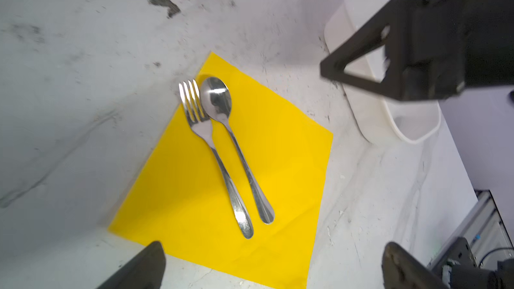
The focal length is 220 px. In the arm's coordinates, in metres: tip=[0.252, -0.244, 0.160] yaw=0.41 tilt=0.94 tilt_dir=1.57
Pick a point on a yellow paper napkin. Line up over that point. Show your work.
Yellow paper napkin: at (175, 209)
Going straight down, the gripper lands at: (203, 238)
Error right in the picture ≈ -0.029 m
Error up in the picture ≈ 0.024 m
Picture right, in the arm's axes = (cos(yaw), sin(yaw)) = (cos(0.41), sin(0.41)) = (0.917, 0.399)
Picture up, in the arm's axes = (-sin(yaw), cos(yaw)) = (-0.399, 0.917)
Move = error right * picture right + error up * picture up = -0.029 * (0.917, 0.399) + 0.024 * (-0.399, 0.917) = (-0.036, 0.010) m
New position = tip + move = (0.252, -0.244) + (-0.036, 0.010) = (0.216, -0.234) m
Distance to move = sqrt((-0.036)^2 + 0.010^2) = 0.037 m
Lined up to begin with (within 0.02 m)? 0.037 >= 0.02, so no
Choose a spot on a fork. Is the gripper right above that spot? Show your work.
Fork: at (198, 119)
Going straight down, the gripper lands at: (203, 238)
Error right in the picture ≈ -0.018 m
Error up in the picture ≈ 0.109 m
Picture right, in the arm's axes = (cos(yaw), sin(yaw)) = (cos(0.41), sin(0.41)) = (0.917, 0.399)
Picture up, in the arm's axes = (-sin(yaw), cos(yaw)) = (-0.399, 0.917)
Move = error right * picture right + error up * picture up = -0.018 * (0.917, 0.399) + 0.109 * (-0.399, 0.917) = (-0.060, 0.093) m
New position = tip + move = (0.252, -0.244) + (-0.060, 0.093) = (0.192, -0.151) m
Distance to move = sqrt((-0.060)^2 + 0.093^2) = 0.111 m
Lined up (within 0.02 m)? 0.111 >= 0.02, so no
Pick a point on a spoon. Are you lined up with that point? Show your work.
Spoon: at (216, 100)
Going straight down, the gripper lands at: (203, 238)
Error right in the picture ≈ -0.005 m, after correcting for the viewing angle (in raw pixels, the point is right of the landing spot)
Error up in the picture ≈ 0.130 m
Picture right, in the arm's axes = (cos(yaw), sin(yaw)) = (cos(0.41), sin(0.41)) = (0.917, 0.399)
Picture up, in the arm's axes = (-sin(yaw), cos(yaw)) = (-0.399, 0.917)
Move = error right * picture right + error up * picture up = -0.005 * (0.917, 0.399) + 0.130 * (-0.399, 0.917) = (-0.056, 0.117) m
New position = tip + move = (0.252, -0.244) + (-0.056, 0.117) = (0.196, -0.127) m
Distance to move = sqrt((-0.056)^2 + 0.117^2) = 0.130 m
Lined up (within 0.02 m)? 0.130 >= 0.02, so no
